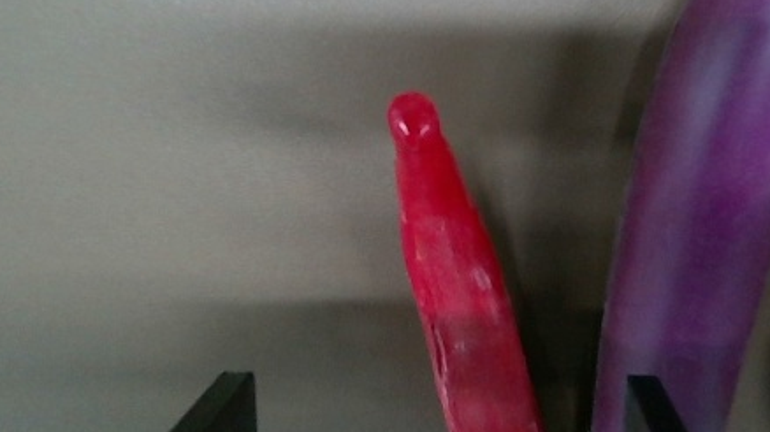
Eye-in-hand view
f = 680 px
Question: Check whether the chili at x=470, y=367 sits less than 3.7 cm away from the jaw tips.
Answer: Yes

